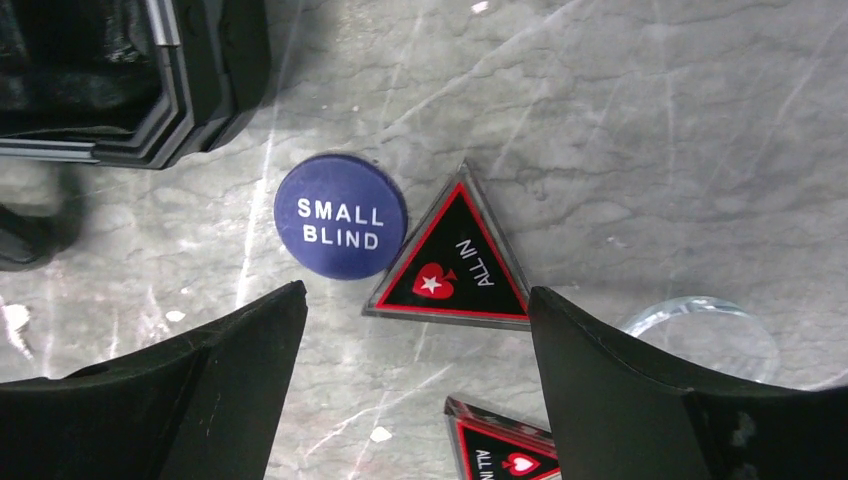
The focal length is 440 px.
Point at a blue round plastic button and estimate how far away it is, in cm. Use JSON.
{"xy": [340, 207], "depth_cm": 15.3}
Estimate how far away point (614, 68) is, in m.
0.127
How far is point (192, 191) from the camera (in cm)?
16.0
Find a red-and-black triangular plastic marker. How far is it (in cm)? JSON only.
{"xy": [451, 282], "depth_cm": 16.1}
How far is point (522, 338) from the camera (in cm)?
17.2
